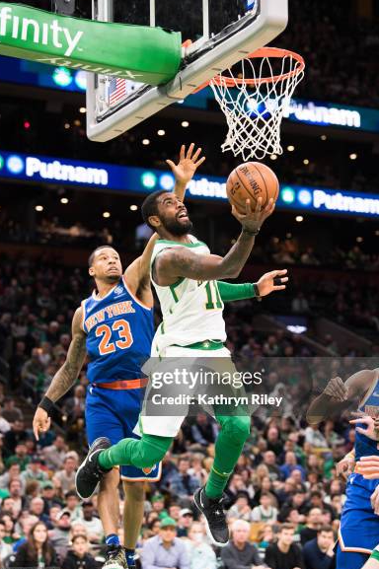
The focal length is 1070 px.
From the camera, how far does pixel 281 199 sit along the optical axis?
2401cm

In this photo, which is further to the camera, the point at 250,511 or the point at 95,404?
the point at 250,511

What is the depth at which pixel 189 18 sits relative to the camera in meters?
6.73

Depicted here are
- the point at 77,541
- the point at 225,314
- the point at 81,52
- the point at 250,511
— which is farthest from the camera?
the point at 225,314

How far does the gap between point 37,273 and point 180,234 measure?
16.6 metres

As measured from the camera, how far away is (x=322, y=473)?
1559 cm

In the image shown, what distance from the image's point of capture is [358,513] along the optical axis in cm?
664

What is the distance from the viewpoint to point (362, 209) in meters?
24.5

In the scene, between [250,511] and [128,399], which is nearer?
[128,399]

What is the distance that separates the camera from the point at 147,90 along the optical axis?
7021mm

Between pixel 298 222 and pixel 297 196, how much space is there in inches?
297

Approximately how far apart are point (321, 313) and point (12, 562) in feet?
58.8

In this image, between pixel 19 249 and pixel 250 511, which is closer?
pixel 250 511

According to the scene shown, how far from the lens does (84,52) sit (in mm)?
6555

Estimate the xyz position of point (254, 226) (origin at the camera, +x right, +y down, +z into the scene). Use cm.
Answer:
(36, -33, 604)

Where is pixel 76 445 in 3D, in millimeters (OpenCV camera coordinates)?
(-1717, 2444, 16242)

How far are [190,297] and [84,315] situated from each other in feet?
4.17

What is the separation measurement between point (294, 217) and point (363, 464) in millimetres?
24933

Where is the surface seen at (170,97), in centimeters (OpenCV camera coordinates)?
(-12, -119, 681)

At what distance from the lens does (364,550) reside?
654 cm

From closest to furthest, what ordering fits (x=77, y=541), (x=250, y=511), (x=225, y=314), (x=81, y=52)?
(x=81, y=52) < (x=77, y=541) < (x=250, y=511) < (x=225, y=314)

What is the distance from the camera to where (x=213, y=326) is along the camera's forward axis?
6.96 metres

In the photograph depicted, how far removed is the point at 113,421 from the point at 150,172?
1593 cm
